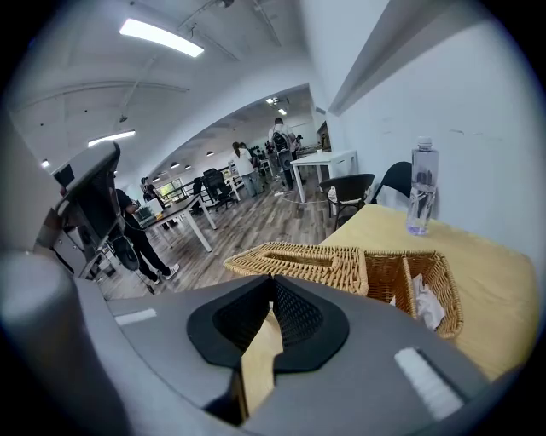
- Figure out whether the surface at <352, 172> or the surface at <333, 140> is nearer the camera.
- the surface at <352, 172>
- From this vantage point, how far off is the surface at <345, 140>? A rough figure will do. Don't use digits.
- one hundred eighty-five centimetres
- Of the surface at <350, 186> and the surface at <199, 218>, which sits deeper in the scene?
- the surface at <199, 218>
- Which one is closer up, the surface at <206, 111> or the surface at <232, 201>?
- the surface at <206, 111>
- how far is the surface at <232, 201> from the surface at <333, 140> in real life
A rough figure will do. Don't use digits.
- two hundred ninety-six centimetres
